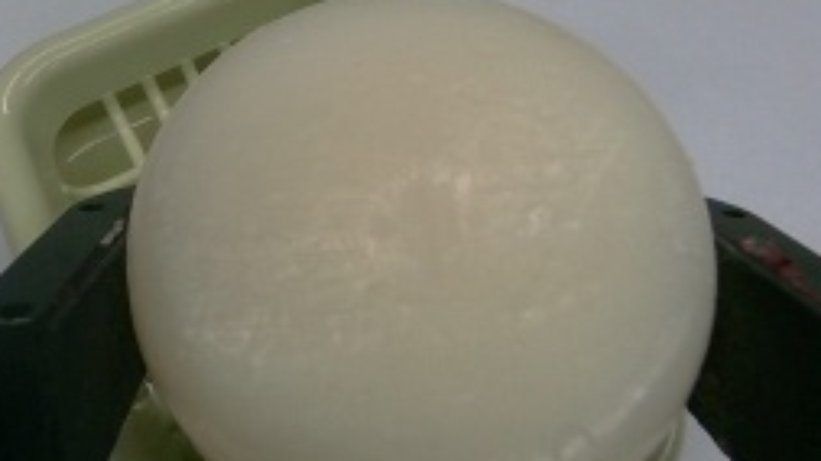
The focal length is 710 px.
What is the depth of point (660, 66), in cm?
17.2
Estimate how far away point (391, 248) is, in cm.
6.8
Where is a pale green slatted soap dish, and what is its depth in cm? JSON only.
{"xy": [79, 99], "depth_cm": 13.9}
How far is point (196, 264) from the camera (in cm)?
7.0
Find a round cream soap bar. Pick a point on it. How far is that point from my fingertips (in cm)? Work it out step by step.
Where the fingertips would meet: at (395, 232), depth ≈ 11.2 cm
Round cream soap bar: at (423, 241), depth ≈ 6.8 cm
Forward = object depth - fingertip depth = 6.8 - 11.2 = -4.4 cm
Right of the fingertips ≈ -0.2 cm
Down from the fingertips ≈ -0.2 cm
Distance = √(forward² + right² + down²) = √((-4.4)² + (-0.2)² + (-0.2)²) = 4.4 cm
